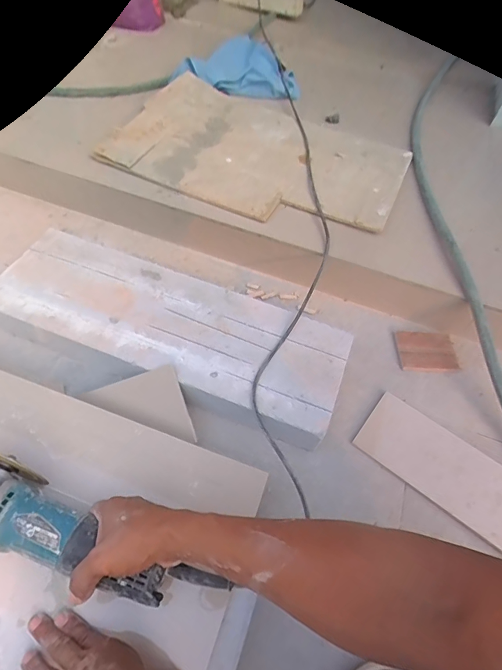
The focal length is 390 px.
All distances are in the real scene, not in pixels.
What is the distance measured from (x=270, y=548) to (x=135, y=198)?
679mm

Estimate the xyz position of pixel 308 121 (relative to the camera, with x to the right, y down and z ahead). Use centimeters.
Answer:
(13.8, -51.6, 94.2)

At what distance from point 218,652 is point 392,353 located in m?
0.530

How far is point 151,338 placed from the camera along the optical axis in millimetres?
617

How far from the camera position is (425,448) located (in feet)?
2.060

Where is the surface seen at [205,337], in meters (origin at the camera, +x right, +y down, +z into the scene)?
(-0.073, 0.003, 0.629)

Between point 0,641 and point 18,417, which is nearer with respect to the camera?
point 0,641

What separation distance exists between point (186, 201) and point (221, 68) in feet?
1.892

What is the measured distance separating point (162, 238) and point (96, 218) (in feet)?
0.504

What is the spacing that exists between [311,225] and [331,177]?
0.469ft

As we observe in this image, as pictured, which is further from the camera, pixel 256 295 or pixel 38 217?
pixel 38 217

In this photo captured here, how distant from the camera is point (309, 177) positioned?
32.18 inches

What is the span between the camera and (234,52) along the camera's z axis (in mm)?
1072

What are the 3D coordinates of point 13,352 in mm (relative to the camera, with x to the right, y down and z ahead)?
(-410, 31, 672)

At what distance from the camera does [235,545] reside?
0.336 meters

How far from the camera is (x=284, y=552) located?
31.9cm

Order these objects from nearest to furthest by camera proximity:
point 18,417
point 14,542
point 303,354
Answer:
point 14,542
point 18,417
point 303,354

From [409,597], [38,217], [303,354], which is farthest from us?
[38,217]

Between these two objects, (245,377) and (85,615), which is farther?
(245,377)

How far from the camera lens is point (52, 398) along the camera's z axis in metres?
0.540

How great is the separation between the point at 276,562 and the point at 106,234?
730mm

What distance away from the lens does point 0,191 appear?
2.845 feet

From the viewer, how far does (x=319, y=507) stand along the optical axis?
567 mm
